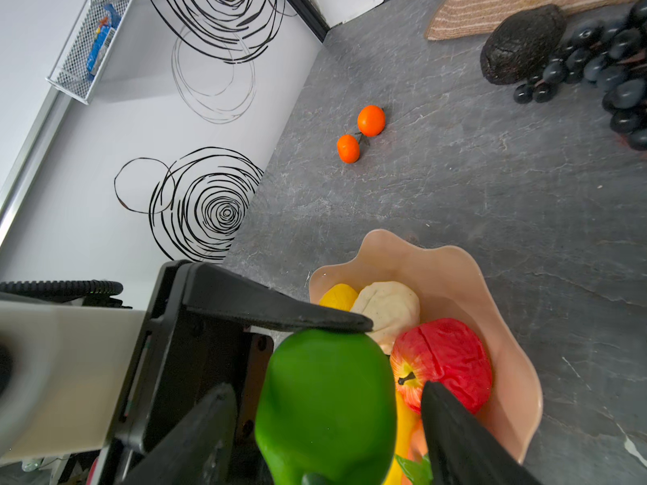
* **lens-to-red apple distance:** 0.197 meters
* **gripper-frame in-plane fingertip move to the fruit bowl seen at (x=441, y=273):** 0.111 meters right / 0.053 meters down
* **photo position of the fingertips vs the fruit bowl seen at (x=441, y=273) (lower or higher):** lower
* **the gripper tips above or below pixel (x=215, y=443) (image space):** above
